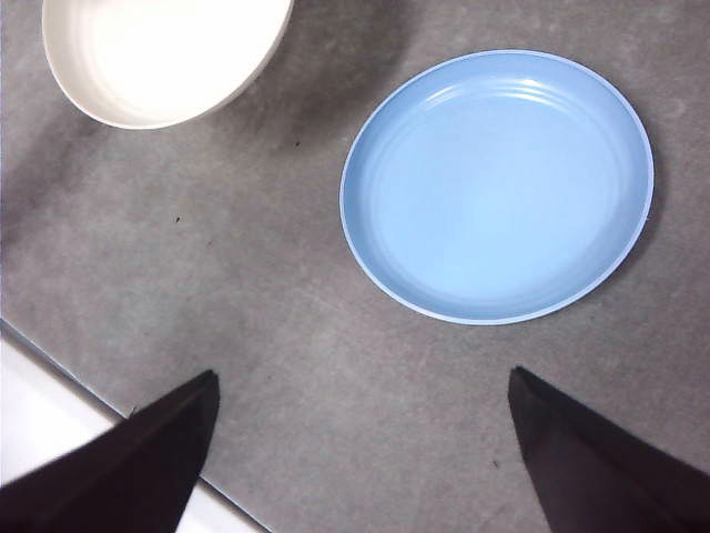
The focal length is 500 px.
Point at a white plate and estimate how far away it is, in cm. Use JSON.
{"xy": [166, 56], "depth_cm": 38.1}
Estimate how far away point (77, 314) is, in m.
0.428
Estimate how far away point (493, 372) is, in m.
0.314
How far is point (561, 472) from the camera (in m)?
0.096
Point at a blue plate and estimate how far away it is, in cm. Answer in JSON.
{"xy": [497, 187], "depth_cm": 35.0}
